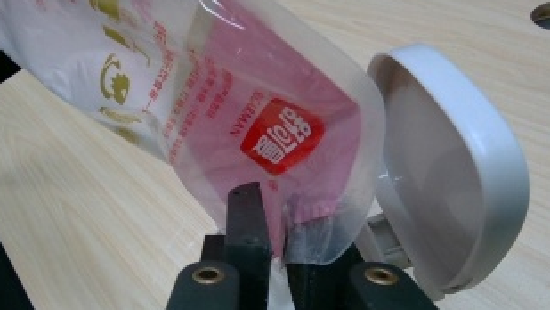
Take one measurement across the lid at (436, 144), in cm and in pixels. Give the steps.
Real size ~ 7.2 cm
Edge pixels: (396, 50), (491, 271)
Size in the image = sqrt((491 - 396)**2 + (271 - 50)**2) = 241 px
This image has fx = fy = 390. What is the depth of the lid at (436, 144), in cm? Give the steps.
Distance from the camera = focal length * real size / size in the image = 390 * 7.2 / 241 = 11.7 cm
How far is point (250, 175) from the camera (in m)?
0.11
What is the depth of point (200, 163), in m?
0.12
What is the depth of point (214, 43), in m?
0.10
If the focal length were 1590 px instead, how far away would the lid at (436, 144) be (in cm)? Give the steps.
Distance from the camera = focal length * real size / size in the image = 1590 * 7.2 / 241 = 47.5 cm
